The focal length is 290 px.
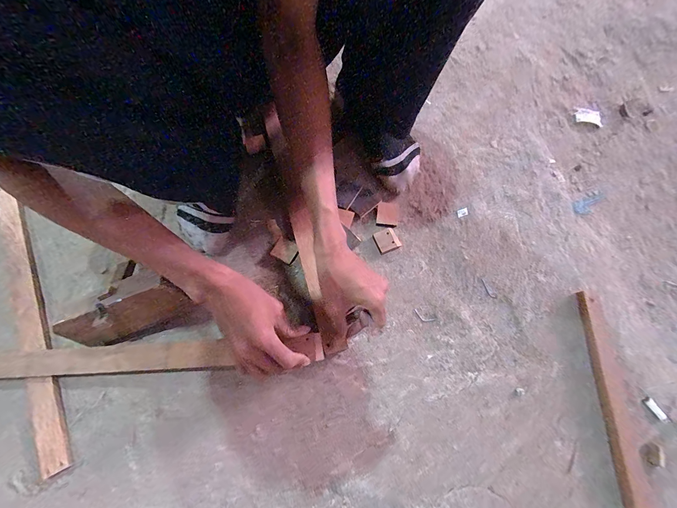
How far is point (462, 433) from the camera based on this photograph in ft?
1.284

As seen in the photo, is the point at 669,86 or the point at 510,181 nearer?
the point at 510,181

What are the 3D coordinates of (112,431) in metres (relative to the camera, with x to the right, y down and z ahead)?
(-0.317, 0.249, 0.409)

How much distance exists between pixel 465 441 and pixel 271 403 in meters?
0.267

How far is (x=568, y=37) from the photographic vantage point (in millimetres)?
609

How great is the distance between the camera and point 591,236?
47.4 centimetres

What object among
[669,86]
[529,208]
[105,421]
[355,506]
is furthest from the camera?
[669,86]

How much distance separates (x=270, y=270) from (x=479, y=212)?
0.360 meters

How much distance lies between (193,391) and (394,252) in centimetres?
36.0

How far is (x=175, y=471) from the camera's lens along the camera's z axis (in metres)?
0.390

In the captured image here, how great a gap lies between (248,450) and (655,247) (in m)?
0.699

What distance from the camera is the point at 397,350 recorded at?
43.0 centimetres

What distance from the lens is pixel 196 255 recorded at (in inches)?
13.77

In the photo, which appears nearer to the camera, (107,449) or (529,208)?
(107,449)

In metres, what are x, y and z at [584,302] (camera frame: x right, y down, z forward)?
(0.362, 0.071, 0.431)

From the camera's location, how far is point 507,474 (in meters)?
0.375

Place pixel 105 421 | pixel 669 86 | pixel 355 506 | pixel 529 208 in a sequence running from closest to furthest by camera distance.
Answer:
pixel 355 506
pixel 105 421
pixel 529 208
pixel 669 86

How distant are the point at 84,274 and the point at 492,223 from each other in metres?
0.677

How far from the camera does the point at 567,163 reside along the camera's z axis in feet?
1.742

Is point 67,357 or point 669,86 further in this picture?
point 669,86

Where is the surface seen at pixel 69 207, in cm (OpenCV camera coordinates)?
(-28.8, -5.0, 31.4)

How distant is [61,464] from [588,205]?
34.93 inches

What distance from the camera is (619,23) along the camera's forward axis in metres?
0.613
